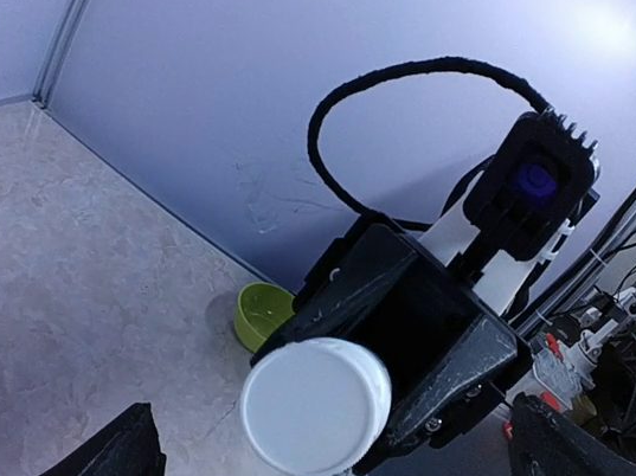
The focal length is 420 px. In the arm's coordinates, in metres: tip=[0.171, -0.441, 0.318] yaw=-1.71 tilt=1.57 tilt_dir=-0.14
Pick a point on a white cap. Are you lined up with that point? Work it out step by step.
White cap: at (316, 398)
Spot straight below the gripper: (334, 427)
Offset right in the picture ≈ -0.015 m
Offset up in the picture ≈ -0.009 m, after correcting for the viewing angle (in raw pixels, the point is above the landing spot)
Picture right, in the arm's axes = (cos(yaw), sin(yaw)) = (cos(-1.71), sin(-1.71)) = (-0.139, -0.990)
Picture up, in the arm's axes = (-sin(yaw), cos(yaw)) = (0.990, -0.139)
Move = offset right · picture right + offset up · picture up = -0.015 · (-0.139, -0.990) + (-0.009) · (0.990, -0.139) = (-0.007, 0.016) m
New position = tip + move = (0.171, -0.441) + (-0.007, 0.016) = (0.164, -0.425) m
Length of the move = √((-0.007)² + 0.016²) = 0.017 m
Lined up (within 0.02 m)? 0.017 < 0.02, so yes
